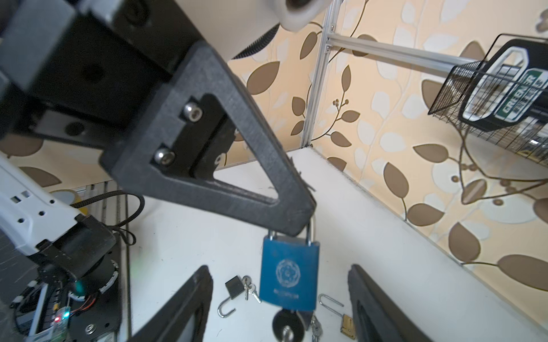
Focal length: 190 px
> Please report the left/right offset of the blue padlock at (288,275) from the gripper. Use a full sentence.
The left/right displacement of the blue padlock at (288,275) relative to the tool tip is 4 millimetres to the right.
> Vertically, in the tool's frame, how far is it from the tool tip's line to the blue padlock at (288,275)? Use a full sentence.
In the gripper's own frame, the blue padlock at (288,275)'s up/down displacement from the approach line is 16 millimetres up.
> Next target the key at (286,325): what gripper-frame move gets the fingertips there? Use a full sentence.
Measured from the fingertips in the gripper frame, the key at (286,325) lies 3 millimetres to the right, 5 millimetres down and 18 millimetres back.
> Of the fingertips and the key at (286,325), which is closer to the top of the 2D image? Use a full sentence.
The fingertips are nearer the top of the 2D image than the key at (286,325).
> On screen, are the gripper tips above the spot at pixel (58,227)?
No.
